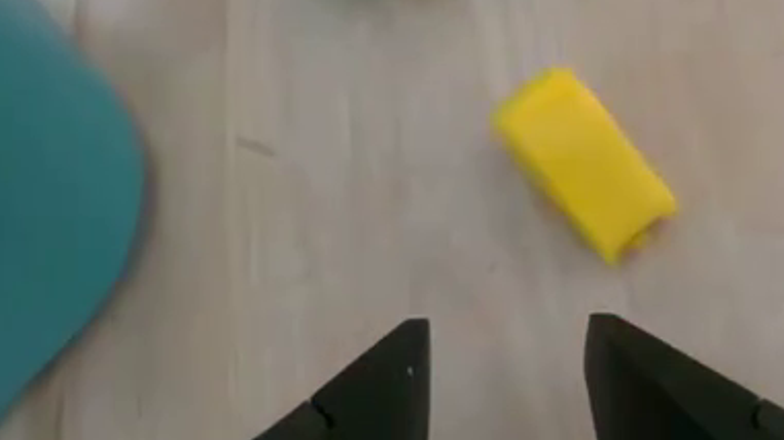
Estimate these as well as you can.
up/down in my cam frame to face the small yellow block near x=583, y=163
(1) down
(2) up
(2)
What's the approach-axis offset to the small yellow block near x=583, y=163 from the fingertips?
2.7 centimeters
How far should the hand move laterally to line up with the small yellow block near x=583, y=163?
Right 1.6 centimeters
